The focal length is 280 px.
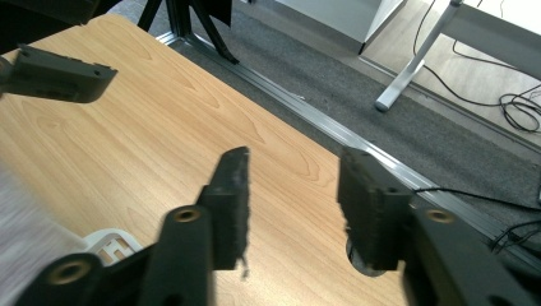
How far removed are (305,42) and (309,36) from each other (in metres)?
0.07

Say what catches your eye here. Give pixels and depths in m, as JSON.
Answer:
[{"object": "cloth", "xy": [26, 235], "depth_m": 0.268}, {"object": "metal floor rail", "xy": [332, 131], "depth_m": 1.193}]

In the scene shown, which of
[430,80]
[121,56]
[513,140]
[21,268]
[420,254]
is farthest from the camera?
[430,80]

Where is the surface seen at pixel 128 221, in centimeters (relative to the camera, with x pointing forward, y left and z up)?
(28.8, 14.8, -7.2)

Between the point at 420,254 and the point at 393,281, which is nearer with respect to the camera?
the point at 420,254

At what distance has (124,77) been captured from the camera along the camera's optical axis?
400 millimetres

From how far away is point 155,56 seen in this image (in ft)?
1.42

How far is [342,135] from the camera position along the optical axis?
119.0 cm

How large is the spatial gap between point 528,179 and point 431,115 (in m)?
0.48

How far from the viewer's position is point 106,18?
0.47 metres

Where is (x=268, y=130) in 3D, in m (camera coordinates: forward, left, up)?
(0.376, 0.002, 0.030)

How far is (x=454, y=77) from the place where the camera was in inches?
60.44

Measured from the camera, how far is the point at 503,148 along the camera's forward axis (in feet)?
4.24

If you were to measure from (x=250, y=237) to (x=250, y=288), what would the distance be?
4.9 cm

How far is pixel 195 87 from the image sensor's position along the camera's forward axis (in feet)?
1.33

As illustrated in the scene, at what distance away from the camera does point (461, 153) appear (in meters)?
1.24

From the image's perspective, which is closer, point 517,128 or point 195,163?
point 195,163

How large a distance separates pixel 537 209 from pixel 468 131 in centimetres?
40.9
